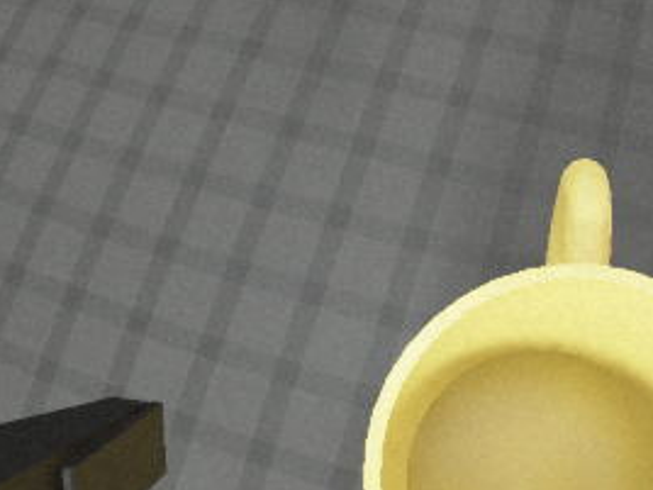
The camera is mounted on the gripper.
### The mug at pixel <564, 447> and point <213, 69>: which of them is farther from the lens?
That's point <213, 69>.

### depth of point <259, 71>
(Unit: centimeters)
Maybe 27.0 centimeters.

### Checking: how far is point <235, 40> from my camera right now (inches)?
That's 10.9 inches.

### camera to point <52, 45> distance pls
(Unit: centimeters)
28.9 centimeters or so.

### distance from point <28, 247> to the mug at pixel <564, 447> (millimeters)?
~186 millimeters

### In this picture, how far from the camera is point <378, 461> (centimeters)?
Maybe 14.5 centimeters.

